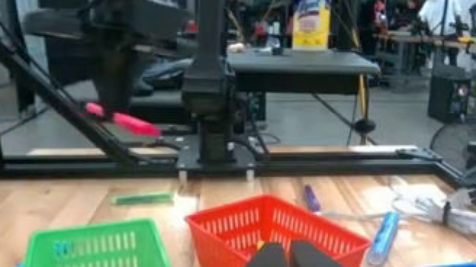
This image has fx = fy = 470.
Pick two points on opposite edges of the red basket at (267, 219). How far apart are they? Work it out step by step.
Physical size ≈ 14.7 cm
Edge pixels: (195, 246), (346, 229)
Size in pixels = √((346 - 195)² + (246 - 229)²) = 152 px
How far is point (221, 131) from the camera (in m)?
0.76
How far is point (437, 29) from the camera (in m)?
4.94
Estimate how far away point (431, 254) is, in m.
0.52
